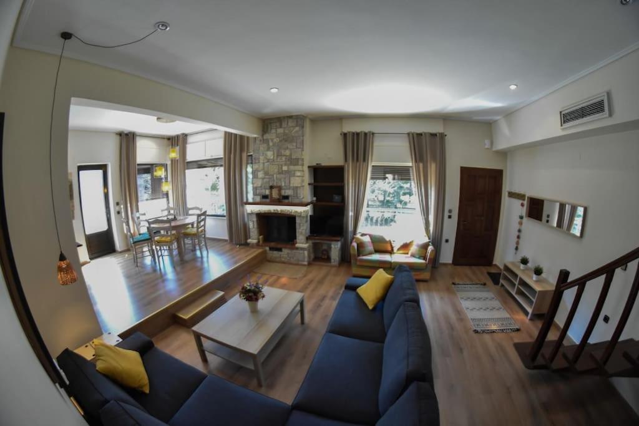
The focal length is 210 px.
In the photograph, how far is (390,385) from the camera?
1294 millimetres

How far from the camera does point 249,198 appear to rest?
16.5 ft

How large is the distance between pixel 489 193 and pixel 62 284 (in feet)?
19.3

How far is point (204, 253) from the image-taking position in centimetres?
451

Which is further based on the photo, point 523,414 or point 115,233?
point 115,233

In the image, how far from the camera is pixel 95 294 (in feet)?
9.41

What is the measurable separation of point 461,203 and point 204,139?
599 cm

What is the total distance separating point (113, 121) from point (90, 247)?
259cm

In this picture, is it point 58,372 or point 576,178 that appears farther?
point 576,178

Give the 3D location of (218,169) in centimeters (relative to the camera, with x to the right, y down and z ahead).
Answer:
(-255, -108, 532)

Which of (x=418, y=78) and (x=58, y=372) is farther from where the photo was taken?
(x=418, y=78)

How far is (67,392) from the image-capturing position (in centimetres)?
77

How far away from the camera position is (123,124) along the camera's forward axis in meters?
3.94

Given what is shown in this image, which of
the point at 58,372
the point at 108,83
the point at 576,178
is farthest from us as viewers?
the point at 576,178

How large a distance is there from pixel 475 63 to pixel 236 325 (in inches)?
137

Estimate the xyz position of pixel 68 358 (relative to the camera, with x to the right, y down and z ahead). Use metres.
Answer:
(-1.54, 0.90, 1.30)

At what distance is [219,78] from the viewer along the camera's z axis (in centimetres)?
241

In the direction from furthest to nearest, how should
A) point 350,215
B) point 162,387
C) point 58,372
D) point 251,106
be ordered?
point 350,215, point 251,106, point 162,387, point 58,372

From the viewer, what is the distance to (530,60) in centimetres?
197

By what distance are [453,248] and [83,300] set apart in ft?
18.0

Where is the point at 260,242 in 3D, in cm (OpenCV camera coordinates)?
(-128, 64, 459)

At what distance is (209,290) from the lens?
3240mm

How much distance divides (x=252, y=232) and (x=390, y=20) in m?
4.09
